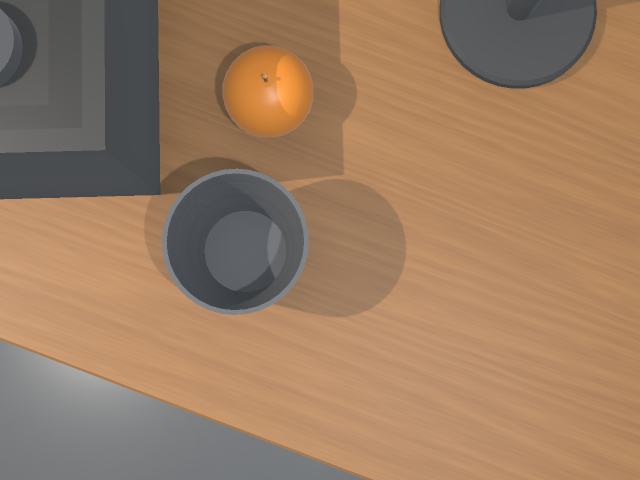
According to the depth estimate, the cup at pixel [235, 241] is 64 cm from the camera.
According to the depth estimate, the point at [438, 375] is 63 cm from the camera.
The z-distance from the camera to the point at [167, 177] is 64 cm.
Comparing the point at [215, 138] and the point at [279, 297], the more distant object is the point at [215, 138].
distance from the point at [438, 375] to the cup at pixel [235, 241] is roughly 17 cm
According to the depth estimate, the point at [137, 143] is 56 cm from the camera.
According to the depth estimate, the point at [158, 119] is 64 cm from the camera.
